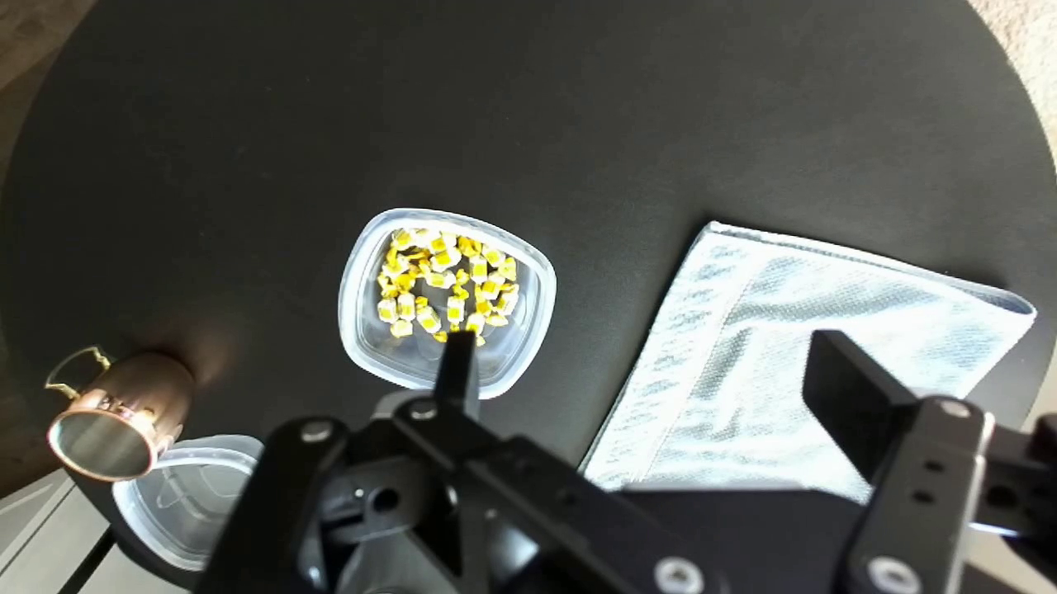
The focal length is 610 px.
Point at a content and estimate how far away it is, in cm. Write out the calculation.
Location: (446, 258)
Endpoints: (377, 280), (518, 293)
Apparent size = √((518 − 377)² + (293 − 280)²) = 142 px
True size ≈ 12.7 cm
Distance = focal length × true size ÷ apparent size = 610 × 12.7 ÷ 142 = 54.6 cm
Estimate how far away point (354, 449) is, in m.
0.112
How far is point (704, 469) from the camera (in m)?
0.680
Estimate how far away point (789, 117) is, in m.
0.485
